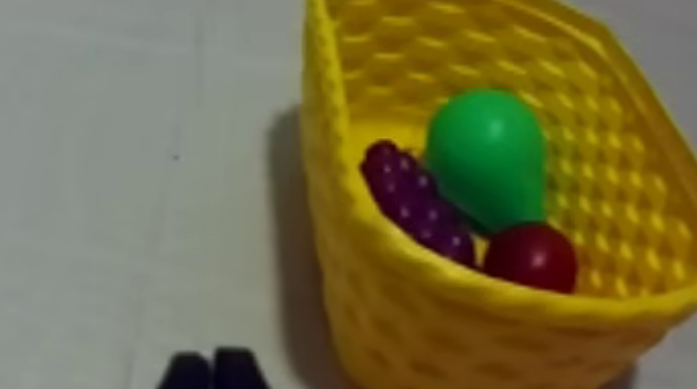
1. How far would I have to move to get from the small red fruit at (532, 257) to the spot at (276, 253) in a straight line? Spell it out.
one hundred nineteen millimetres
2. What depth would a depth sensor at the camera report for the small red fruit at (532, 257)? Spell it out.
three hundred fifty-six millimetres
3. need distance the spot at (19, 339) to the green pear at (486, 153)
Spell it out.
two hundred thirty-six millimetres
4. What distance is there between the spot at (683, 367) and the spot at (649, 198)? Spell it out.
ninety-five millimetres
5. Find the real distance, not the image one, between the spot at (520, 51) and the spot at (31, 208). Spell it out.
two hundred seventy-two millimetres
